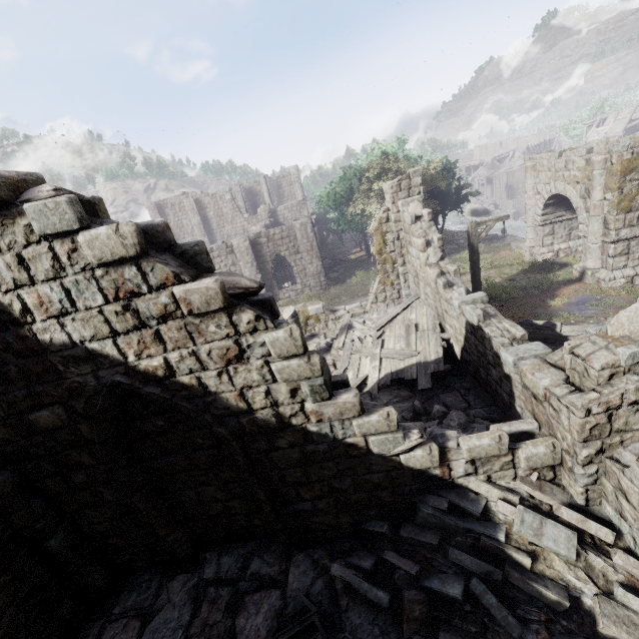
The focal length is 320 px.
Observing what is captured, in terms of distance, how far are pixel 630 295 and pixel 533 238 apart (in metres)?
8.25

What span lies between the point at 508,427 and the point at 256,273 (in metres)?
22.6

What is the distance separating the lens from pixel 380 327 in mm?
11945

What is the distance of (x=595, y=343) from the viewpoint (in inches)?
181

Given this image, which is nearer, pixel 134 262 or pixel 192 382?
pixel 134 262

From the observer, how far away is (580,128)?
71.7 m

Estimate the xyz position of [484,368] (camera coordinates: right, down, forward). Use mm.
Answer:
(4189, 1233, 8149)

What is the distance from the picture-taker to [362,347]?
1177 cm

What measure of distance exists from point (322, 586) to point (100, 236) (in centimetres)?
614

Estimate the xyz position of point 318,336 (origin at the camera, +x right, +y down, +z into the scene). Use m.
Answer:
(-0.02, 0.74, 14.45)

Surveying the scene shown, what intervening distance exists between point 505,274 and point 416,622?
18881 mm

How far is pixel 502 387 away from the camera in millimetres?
7387

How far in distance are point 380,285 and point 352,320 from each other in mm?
2004

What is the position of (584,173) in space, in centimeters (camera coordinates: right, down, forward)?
(1228, -676, 1486)

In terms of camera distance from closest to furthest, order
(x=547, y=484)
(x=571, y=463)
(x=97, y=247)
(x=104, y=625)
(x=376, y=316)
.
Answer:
(x=97, y=247) → (x=571, y=463) → (x=547, y=484) → (x=104, y=625) → (x=376, y=316)

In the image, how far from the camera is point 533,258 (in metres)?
20.4

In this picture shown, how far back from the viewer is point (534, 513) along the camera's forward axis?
184 inches

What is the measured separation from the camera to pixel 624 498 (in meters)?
4.32

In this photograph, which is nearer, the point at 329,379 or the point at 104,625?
the point at 329,379

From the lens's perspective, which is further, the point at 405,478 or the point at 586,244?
the point at 586,244

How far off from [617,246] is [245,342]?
57.5 feet

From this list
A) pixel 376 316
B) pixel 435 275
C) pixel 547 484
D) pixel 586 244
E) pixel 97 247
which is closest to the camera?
pixel 97 247

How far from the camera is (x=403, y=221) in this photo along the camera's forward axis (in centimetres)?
1239
